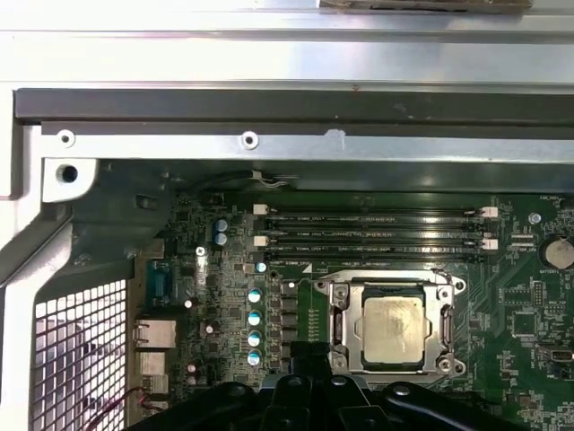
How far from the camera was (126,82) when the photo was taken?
269mm

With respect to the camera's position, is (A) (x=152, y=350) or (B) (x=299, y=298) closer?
(A) (x=152, y=350)

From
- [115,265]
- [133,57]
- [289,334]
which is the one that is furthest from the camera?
[133,57]

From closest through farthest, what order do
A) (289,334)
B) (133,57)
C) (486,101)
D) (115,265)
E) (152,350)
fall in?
(486,101)
(115,265)
(152,350)
(289,334)
(133,57)

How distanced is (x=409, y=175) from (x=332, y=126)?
0.353 feet

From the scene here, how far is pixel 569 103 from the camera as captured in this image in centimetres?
9.4

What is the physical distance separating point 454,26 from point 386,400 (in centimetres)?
27.9

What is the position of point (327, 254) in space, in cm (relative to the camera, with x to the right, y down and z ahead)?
(2.9, 2.4, 24.1)

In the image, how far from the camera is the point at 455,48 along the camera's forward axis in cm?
27.1

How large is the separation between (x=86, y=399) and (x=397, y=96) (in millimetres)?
183

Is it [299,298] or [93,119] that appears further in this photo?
[299,298]

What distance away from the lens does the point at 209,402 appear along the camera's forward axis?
0.101m

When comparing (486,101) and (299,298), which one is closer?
(486,101)

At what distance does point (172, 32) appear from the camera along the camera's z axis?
27.1 centimetres

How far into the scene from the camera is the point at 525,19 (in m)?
0.269

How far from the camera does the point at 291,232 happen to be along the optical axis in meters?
0.240

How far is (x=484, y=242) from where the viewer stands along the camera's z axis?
225 mm

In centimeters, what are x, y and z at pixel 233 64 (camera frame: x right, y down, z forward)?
(-3.9, -11.9, 27.1)

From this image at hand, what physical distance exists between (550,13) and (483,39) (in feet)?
0.173

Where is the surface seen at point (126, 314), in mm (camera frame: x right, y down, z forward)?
(-92, 55, 206)

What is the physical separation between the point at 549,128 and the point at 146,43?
0.897 ft

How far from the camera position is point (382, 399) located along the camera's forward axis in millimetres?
106

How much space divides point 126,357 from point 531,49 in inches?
14.06
